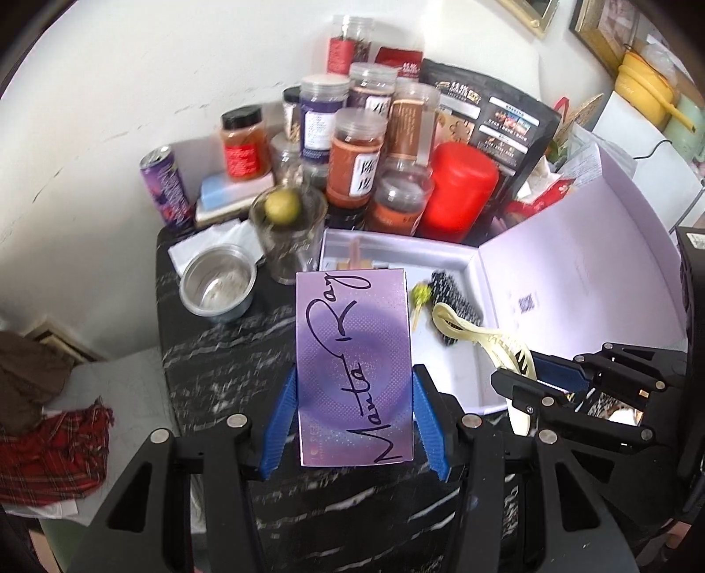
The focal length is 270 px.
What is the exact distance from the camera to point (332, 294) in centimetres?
11.9

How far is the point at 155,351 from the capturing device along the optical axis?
55.6cm

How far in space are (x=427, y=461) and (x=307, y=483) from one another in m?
0.140

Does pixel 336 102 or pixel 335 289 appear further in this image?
pixel 336 102

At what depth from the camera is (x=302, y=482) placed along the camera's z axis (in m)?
0.243

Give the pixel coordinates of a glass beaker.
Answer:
(289,234)

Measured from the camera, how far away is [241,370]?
298 millimetres

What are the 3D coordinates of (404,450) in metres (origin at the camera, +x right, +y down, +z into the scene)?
(0.024, 0.069, 0.107)

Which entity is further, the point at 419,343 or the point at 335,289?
the point at 419,343

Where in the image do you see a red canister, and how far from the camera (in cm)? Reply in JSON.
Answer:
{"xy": [458, 190], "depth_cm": 32.9}

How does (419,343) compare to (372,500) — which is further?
(419,343)

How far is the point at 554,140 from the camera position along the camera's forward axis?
1.366ft

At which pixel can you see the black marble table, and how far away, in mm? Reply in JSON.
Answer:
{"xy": [229, 348], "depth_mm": 309}

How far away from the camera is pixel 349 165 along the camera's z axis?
0.920 feet

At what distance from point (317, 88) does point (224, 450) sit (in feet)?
1.084

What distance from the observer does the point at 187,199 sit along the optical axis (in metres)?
0.366

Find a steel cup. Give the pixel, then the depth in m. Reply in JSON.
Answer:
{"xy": [218, 284], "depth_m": 0.343}

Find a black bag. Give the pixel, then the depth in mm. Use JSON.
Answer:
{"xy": [494, 119], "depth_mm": 315}

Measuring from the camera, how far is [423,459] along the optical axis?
0.884ft

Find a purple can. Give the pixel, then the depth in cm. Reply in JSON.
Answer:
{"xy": [165, 194], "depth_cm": 31.6}

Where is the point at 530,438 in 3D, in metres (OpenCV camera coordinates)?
(0.059, 0.046, 0.066)

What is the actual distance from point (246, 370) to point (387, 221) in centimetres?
27.1

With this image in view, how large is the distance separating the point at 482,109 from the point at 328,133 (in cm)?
25.5
